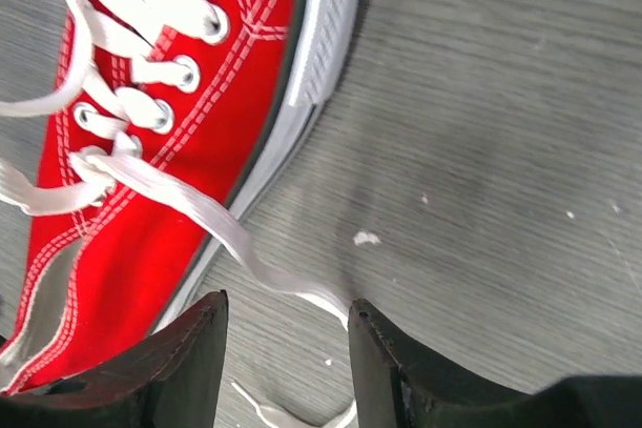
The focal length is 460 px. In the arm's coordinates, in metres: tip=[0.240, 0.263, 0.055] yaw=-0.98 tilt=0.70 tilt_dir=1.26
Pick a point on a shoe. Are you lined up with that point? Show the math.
Shoe: at (198, 79)
Where the gripper would land if it went straight down: (335, 263)
Gap right in the image ≈ -0.026 m
Gap up in the image ≈ 0.071 m
Image right, in the arm's axes = (cos(yaw), sin(yaw)) = (cos(-0.98), sin(-0.98)) = (0.557, -0.830)
Image up, in the arm's axes = (-sin(yaw), cos(yaw)) = (0.830, 0.557)
Move = gap right × image right + gap up × image up = -0.026 × (0.557, -0.830) + 0.071 × (0.830, 0.557) = (0.044, 0.061) m
Target = tip + move = (0.240, 0.263) + (0.044, 0.061) = (0.284, 0.324) m
Distance to move = √(0.044² + 0.061²) = 0.075 m
Lined up (within 0.02 m)? 0.075 ≥ 0.02, so no
